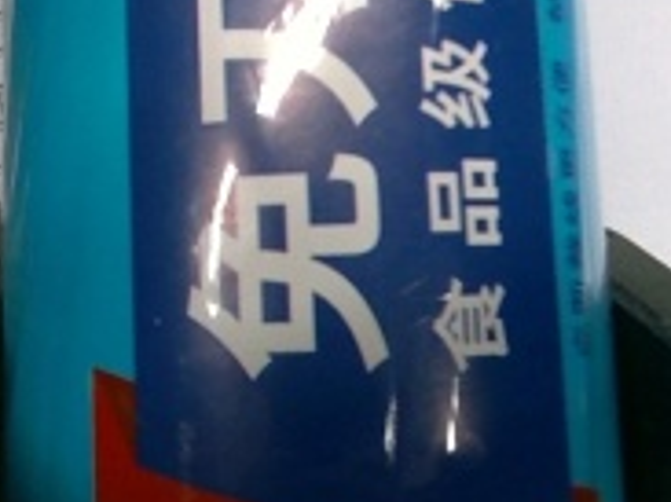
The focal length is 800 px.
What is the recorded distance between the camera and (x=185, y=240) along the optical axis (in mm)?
60

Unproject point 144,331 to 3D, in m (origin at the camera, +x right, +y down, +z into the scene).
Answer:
(-0.015, 0.006, 0.060)

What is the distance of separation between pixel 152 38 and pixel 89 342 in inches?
0.97

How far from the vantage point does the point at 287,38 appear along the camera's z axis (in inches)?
2.40

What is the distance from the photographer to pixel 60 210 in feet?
0.207

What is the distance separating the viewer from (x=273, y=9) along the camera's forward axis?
6.1 centimetres

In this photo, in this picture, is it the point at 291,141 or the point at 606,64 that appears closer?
the point at 291,141

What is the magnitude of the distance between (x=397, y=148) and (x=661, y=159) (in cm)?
24.9

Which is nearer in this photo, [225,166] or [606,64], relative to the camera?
[225,166]

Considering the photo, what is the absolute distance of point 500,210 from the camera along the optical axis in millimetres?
65

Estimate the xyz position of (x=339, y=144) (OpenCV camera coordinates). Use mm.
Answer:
(0, -8, 61)

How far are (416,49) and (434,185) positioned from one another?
0.011 m

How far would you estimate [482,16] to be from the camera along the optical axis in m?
0.065

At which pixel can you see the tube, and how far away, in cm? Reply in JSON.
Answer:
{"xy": [335, 144], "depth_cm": 6.1}

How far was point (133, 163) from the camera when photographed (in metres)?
0.061

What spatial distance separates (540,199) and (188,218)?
0.028 meters

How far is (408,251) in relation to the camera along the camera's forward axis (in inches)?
2.45
